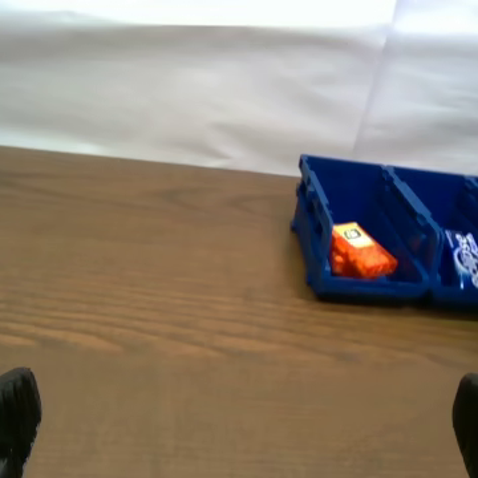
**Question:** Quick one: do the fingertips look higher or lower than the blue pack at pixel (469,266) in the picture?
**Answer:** In the picture, the fingertips appear lower than the blue pack at pixel (469,266).

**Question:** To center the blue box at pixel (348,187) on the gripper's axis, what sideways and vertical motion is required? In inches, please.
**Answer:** In the gripper's own frame, pointing the fingers straight at the blue box at pixel (348,187) calls for a shift of 3.9 inches right and 3.6 inches down.

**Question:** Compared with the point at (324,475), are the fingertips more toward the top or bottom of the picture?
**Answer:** The fingertips are closer to the top edge than the point at (324,475).

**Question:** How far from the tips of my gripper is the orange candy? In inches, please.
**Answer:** 12.2 inches.

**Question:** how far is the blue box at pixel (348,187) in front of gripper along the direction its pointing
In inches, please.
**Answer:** The blue box: 15.8 inches.

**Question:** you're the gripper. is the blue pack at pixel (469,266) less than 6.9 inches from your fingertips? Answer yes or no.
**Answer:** no

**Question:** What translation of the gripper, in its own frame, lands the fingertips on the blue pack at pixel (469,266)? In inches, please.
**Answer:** Move 8.0 inches right, 5.2 inches down and 11.8 inches forward.

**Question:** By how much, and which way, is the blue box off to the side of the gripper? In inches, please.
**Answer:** 3.9 inches right.

